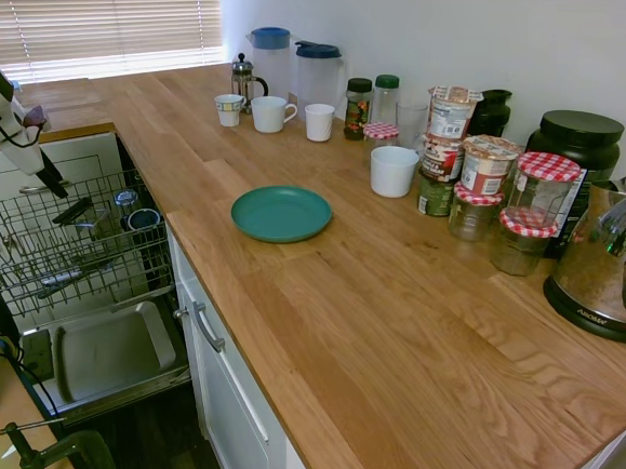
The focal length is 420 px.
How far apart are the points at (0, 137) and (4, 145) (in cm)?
1.6
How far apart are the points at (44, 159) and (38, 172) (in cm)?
9.5
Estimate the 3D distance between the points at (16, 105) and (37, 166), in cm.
13.1
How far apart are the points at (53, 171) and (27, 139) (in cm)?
13.1
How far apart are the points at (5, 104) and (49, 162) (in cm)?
24.1
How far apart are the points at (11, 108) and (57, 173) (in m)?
0.205
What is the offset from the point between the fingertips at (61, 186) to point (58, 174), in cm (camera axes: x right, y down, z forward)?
-1.5, -3.0, 2.0
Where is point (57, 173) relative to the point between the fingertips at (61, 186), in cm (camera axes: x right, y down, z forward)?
-1.7, -3.2, 1.7
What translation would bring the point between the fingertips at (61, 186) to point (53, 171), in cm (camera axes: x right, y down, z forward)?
-2.3, -3.6, 1.0
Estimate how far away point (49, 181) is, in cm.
89.4
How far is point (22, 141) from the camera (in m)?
0.793
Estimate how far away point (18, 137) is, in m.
0.792
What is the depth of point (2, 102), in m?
0.723
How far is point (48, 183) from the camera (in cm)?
89.6
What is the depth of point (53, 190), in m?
0.914
